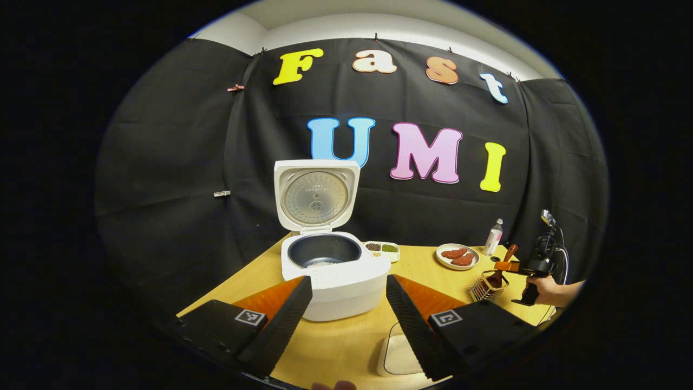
> camera to the surface at (431, 121) distance pls
In m, please.
0.674 m
> camera to the surface at (379, 212) distance pls
In m, please.
0.799 m
> camera to the surface at (449, 216) distance pls
In m, please.
0.738 m
